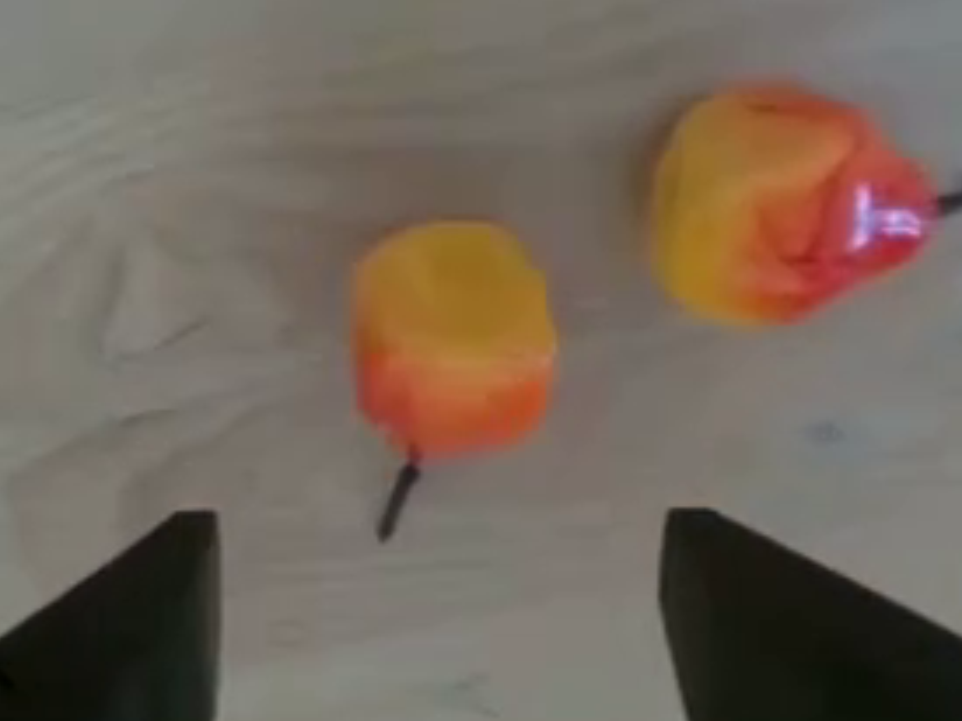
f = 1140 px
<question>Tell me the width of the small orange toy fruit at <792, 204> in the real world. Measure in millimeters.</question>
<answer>32 mm</answer>
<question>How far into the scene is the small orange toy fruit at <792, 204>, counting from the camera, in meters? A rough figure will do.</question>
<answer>0.14 m</answer>
